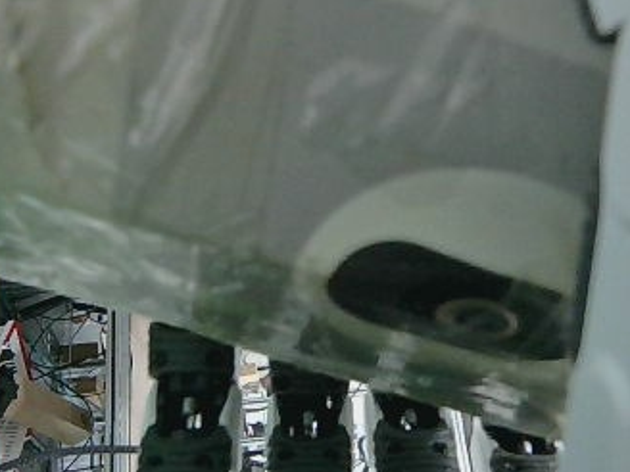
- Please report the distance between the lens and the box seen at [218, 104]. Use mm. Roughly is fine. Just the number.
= 95
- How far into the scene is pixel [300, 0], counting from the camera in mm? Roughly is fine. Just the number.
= 85
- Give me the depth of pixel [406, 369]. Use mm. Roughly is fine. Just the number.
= 124
